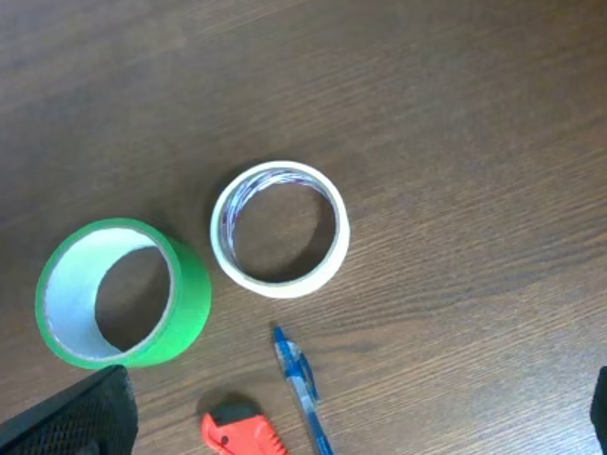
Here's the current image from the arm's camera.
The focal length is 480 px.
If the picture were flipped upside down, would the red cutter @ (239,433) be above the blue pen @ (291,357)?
Yes.
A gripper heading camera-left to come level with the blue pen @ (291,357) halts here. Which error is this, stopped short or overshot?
Stopped short.
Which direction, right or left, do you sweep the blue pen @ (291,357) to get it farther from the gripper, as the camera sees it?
Left.
